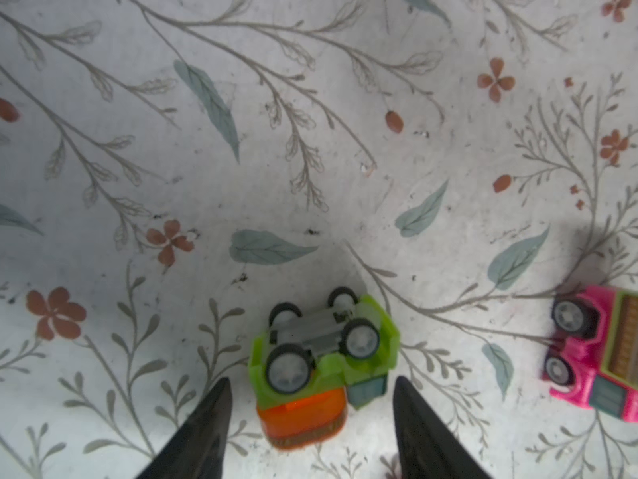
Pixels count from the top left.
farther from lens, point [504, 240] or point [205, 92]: point [504, 240]
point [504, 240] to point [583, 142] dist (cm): 4.8
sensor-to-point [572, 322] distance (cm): 11.1
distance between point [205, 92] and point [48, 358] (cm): 10.5
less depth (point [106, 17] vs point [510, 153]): point [106, 17]
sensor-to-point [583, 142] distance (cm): 11.2
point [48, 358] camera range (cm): 9.3
